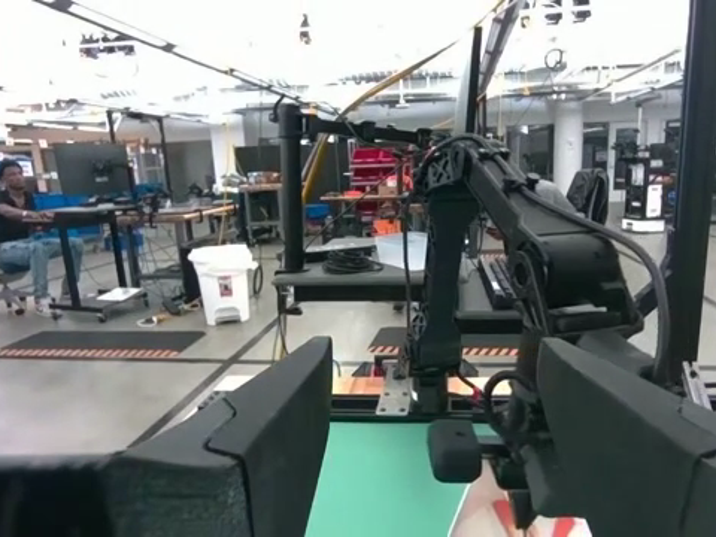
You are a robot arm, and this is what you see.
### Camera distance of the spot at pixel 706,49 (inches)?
22.1 inches

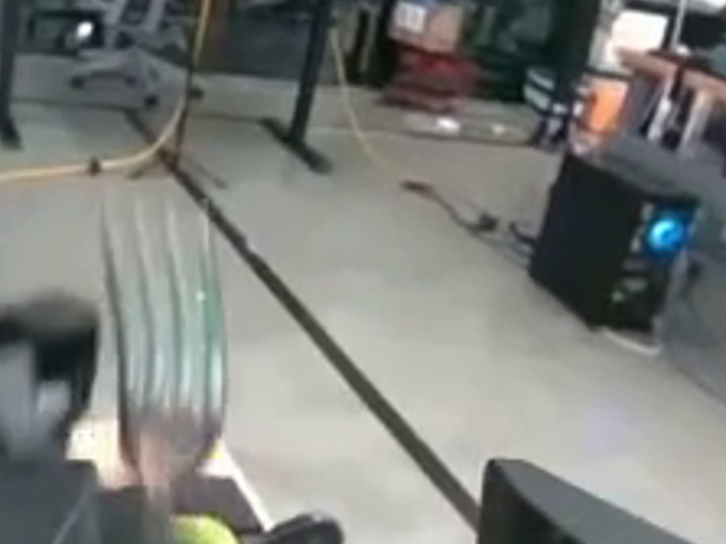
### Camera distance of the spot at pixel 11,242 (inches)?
126.8 inches

